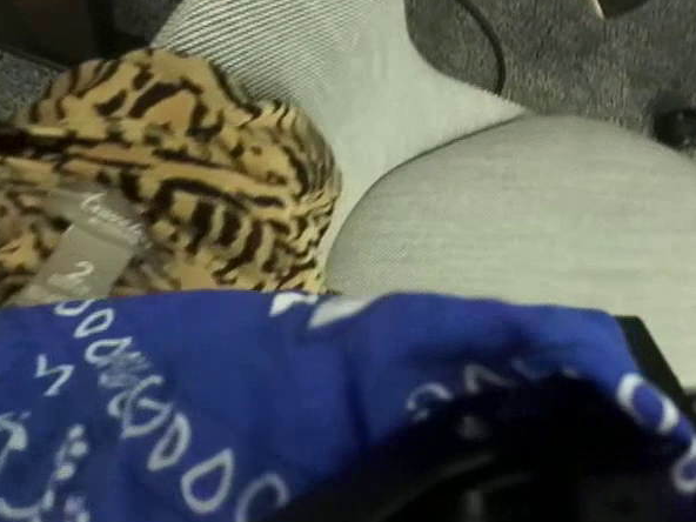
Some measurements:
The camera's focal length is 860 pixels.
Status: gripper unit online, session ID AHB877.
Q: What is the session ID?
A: The session ID is AHB877.
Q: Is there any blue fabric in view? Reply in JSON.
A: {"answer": "yes"}
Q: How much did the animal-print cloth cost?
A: I can't tell its cost from the photo.
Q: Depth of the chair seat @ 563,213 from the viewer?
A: Approx. 68.5 centimetres.
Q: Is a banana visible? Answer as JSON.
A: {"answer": "no"}
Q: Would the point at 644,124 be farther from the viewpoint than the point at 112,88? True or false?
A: True.
